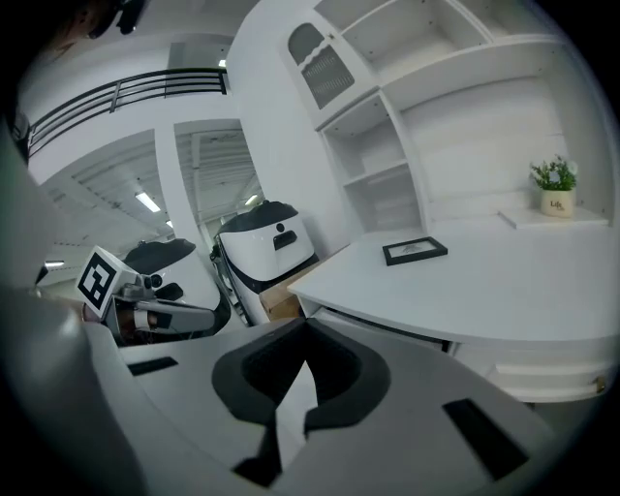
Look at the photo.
Input: How far away does the spot at pixel [175, 279] sit from the point where this was shot in cm?
Output: ~50 cm.
Input: How far away does the spot at pixel [253, 154] sit from the point where this was shot in cm?
Output: ~144 cm.
Input: How far away does the spot at pixel [181, 287] sit from the point where this was shot in cm?
Output: ~52 cm.
Input: How far away does the spot at pixel [421, 148] sit from the point where this was shot in cm?
Output: ~45 cm.
Input: How far away does the spot at pixel [377, 269] sit from the point where this was shot in cm?
Output: ~34 cm.
